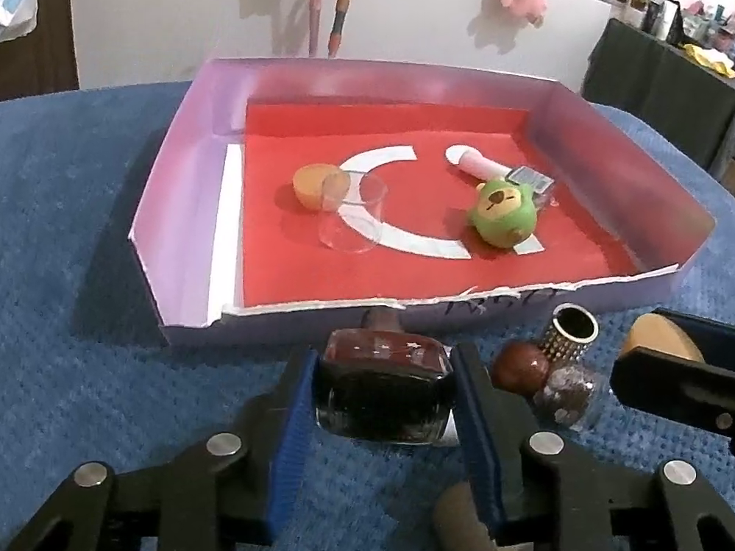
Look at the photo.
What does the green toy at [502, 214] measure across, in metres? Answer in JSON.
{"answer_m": 0.040}
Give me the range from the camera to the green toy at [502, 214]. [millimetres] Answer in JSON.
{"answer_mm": 270}
